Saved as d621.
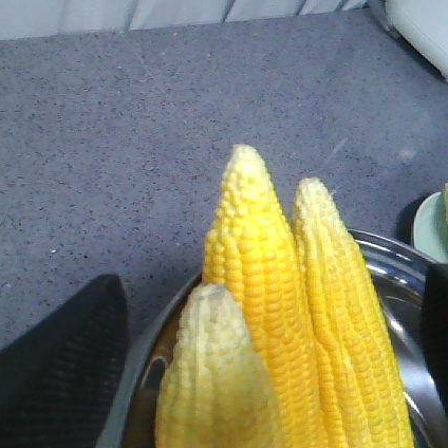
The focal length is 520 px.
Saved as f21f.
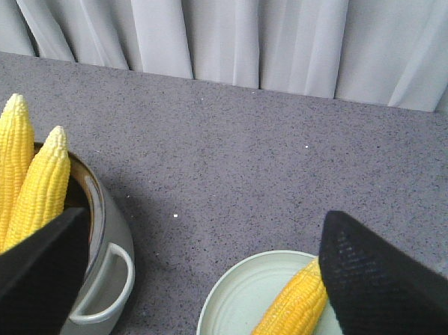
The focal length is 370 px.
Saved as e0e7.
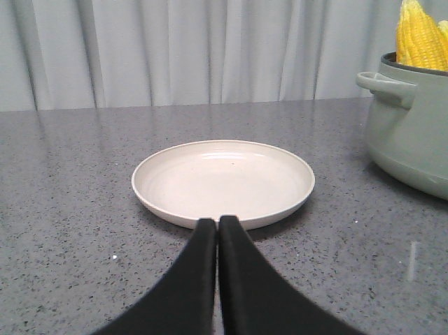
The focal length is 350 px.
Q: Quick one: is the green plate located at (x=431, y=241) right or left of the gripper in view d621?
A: right
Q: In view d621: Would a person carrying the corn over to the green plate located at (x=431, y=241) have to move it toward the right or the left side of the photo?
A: right
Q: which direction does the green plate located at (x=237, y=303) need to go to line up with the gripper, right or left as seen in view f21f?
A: left
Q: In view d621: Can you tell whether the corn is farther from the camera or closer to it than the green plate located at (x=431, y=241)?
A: closer
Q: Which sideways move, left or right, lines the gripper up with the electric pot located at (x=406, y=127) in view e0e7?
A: right
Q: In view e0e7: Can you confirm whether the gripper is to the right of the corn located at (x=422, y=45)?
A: no
